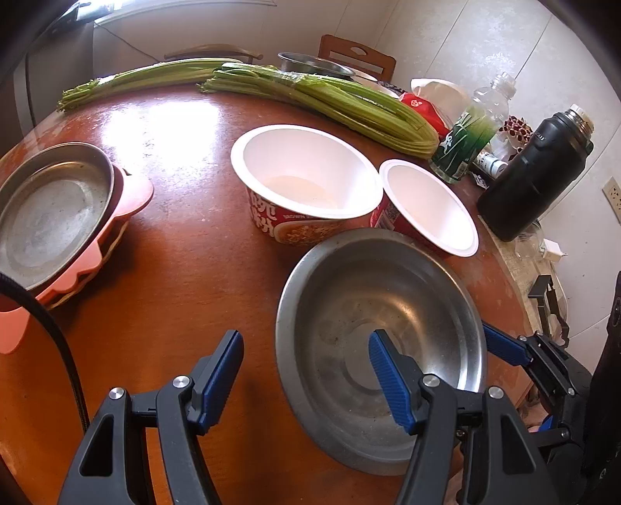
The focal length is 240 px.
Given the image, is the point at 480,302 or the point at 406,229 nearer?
the point at 406,229

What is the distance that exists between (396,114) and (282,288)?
332mm

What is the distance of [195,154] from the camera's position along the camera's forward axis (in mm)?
204

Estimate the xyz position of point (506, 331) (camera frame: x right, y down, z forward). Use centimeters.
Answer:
(24.0, 7.3, 20.8)

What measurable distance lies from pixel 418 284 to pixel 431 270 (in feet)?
0.044

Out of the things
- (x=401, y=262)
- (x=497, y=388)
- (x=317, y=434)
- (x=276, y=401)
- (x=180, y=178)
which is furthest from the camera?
(x=180, y=178)

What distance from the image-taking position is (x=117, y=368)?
99 millimetres

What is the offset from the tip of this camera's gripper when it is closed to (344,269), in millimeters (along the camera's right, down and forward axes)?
(22, -36, 12)

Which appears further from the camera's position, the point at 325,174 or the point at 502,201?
the point at 502,201

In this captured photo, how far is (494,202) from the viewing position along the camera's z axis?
0.963 ft

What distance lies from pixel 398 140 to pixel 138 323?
1.269ft

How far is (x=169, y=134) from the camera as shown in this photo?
21.1cm

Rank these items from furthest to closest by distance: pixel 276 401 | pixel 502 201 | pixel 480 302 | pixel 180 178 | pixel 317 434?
pixel 502 201 → pixel 480 302 → pixel 180 178 → pixel 276 401 → pixel 317 434

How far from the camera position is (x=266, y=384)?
0.412ft

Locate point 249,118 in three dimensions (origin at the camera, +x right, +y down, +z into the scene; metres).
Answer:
(-0.079, -0.205, 0.265)

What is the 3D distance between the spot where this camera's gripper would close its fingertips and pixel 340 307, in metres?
0.029

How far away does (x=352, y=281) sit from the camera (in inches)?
5.91

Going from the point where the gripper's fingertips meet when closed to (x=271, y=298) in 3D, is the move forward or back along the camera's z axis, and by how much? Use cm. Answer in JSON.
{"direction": "forward", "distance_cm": 2.3}

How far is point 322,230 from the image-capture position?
154 millimetres

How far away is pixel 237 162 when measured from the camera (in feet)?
0.432

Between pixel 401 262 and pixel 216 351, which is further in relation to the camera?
pixel 401 262

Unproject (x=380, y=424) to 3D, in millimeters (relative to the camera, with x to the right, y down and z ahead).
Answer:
(43, 91, 116)

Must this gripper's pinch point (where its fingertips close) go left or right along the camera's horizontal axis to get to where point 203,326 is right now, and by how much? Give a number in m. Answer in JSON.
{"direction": "left", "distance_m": 0.063}

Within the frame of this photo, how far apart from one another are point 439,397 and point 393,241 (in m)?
0.105

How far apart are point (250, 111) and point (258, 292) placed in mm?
276

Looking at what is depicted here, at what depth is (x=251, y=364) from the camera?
0.129 m

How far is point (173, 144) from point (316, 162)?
0.162m
